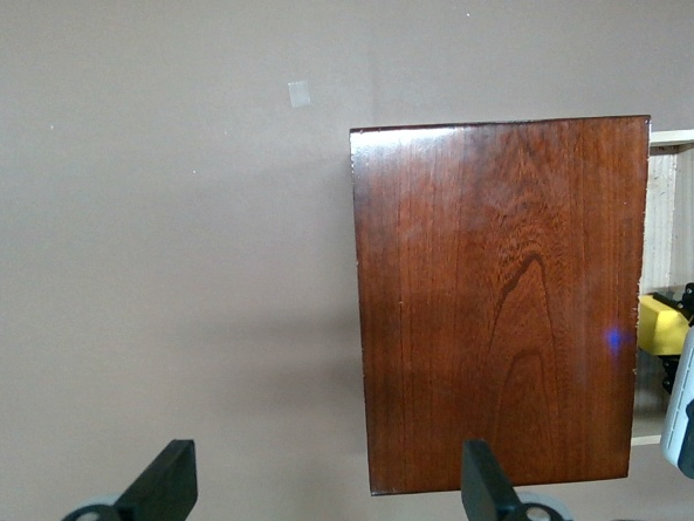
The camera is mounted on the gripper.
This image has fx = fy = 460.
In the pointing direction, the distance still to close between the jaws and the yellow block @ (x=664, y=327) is 271 mm.
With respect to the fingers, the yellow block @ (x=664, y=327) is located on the right.
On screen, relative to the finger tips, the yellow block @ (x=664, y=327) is higher.
